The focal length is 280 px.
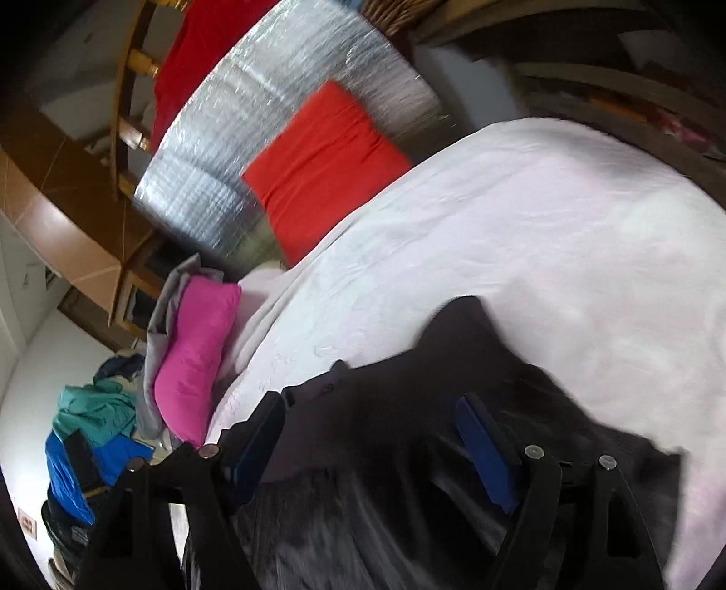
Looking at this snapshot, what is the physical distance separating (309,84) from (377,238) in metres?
0.57

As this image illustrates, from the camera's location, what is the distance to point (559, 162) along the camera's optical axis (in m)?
0.22

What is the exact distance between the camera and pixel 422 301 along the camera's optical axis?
0.27m

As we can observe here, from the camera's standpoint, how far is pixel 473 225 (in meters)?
0.27

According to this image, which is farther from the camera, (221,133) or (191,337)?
(221,133)

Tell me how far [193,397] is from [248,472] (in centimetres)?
53.3

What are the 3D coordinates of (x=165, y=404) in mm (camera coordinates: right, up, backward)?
(-446, -189, -478)

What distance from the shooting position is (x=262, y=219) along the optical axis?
88.3 cm

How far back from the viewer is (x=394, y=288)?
0.31 metres

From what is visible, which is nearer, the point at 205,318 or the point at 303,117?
the point at 205,318

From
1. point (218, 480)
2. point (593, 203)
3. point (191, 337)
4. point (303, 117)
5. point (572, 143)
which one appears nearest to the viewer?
point (218, 480)

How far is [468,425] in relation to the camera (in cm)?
9.5

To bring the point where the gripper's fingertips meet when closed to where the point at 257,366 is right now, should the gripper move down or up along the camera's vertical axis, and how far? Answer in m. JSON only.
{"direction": "down", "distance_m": 0.049}

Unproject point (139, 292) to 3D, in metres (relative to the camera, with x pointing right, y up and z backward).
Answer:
(-0.864, 0.098, -0.793)

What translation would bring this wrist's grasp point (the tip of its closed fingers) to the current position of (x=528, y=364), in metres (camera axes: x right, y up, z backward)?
(0.103, 0.007, -0.026)

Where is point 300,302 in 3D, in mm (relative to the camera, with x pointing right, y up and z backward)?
(-116, 29, -477)

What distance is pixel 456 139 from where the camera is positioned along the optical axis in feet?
2.13

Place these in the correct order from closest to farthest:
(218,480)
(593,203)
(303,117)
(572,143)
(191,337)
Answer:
(218,480)
(593,203)
(572,143)
(191,337)
(303,117)

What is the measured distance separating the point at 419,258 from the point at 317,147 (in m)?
0.48

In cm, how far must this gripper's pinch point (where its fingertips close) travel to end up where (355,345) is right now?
17.7

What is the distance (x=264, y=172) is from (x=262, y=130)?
0.469 feet

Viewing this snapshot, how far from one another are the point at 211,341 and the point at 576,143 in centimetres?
66.9

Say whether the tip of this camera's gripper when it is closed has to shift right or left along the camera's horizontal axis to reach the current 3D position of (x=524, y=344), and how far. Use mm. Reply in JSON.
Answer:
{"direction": "right", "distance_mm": 112}

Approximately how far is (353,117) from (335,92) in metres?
0.11

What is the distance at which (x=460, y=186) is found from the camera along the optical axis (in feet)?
1.08

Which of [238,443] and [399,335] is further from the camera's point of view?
[399,335]

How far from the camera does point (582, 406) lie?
127mm
